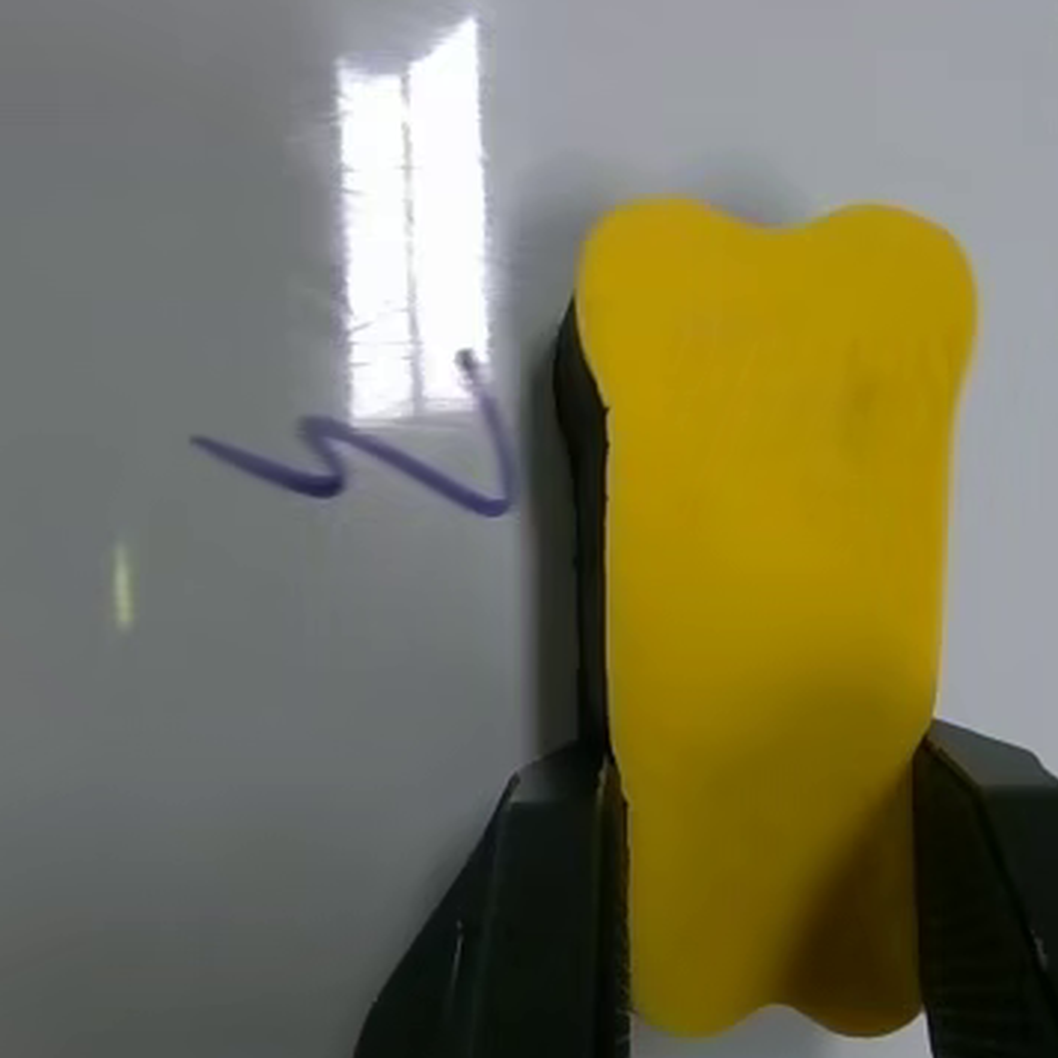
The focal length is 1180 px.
the eraser depth value	0.092 m
est. length of the eraser	0.061 m
grip width for the eraser	0.028 m
